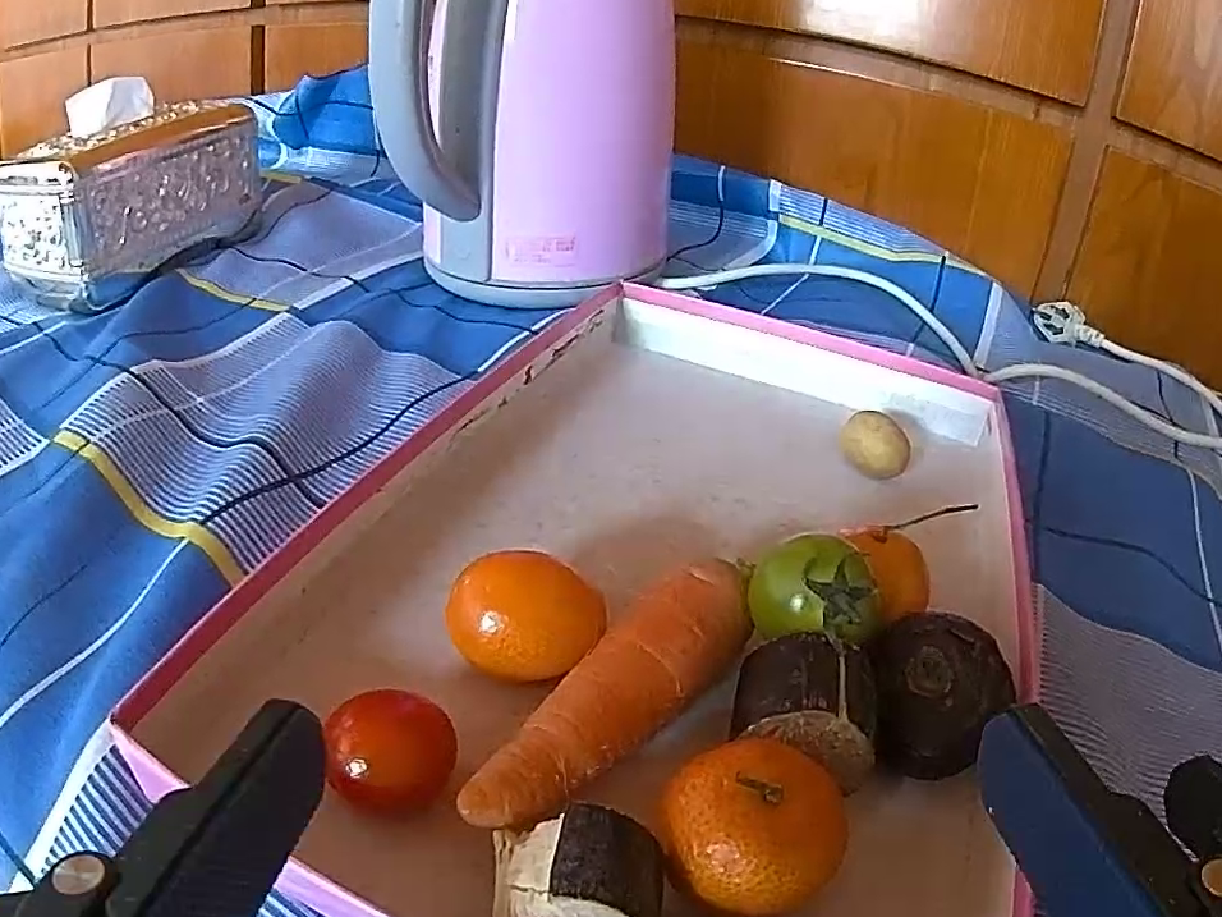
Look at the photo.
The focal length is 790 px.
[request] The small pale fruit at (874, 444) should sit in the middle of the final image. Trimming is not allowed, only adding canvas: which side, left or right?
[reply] Right.
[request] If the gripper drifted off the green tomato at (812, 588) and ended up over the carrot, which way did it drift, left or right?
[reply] Left.
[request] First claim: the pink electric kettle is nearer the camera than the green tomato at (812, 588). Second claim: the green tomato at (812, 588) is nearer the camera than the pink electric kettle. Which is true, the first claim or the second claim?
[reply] The second claim.
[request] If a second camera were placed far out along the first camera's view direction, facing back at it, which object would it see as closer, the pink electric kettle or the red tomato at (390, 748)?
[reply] The pink electric kettle.
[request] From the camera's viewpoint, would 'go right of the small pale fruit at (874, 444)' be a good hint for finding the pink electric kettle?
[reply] No.
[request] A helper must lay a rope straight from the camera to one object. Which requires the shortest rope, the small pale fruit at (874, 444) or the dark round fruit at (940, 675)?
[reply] The dark round fruit.
